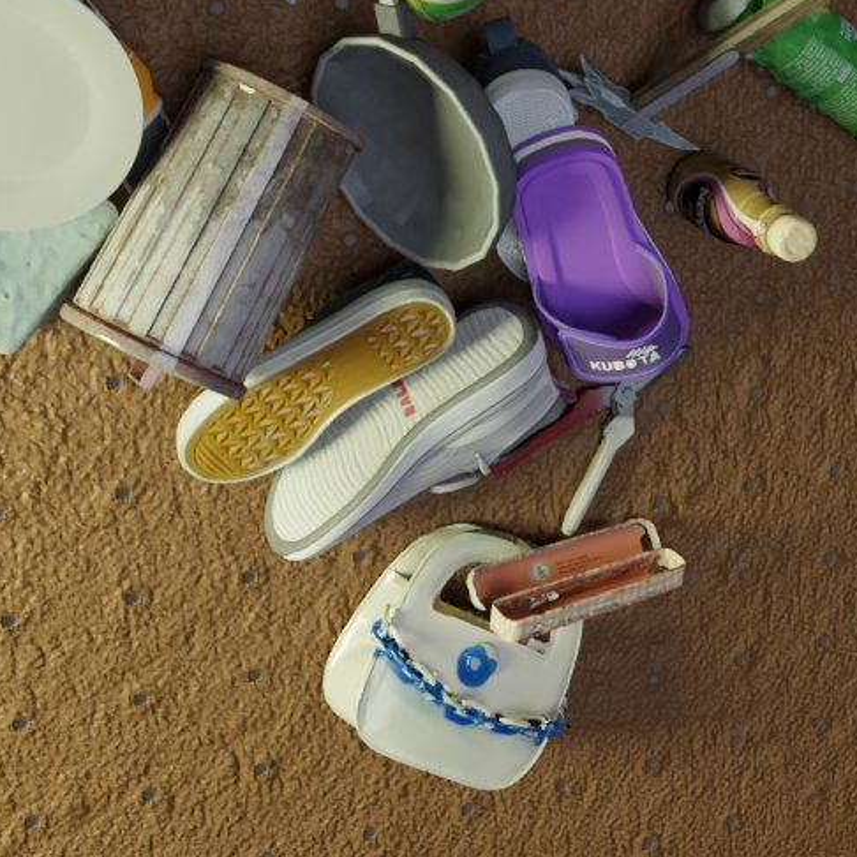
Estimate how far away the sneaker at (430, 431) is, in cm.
124.2
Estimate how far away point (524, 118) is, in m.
1.157
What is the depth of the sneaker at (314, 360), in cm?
118.5
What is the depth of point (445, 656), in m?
1.270
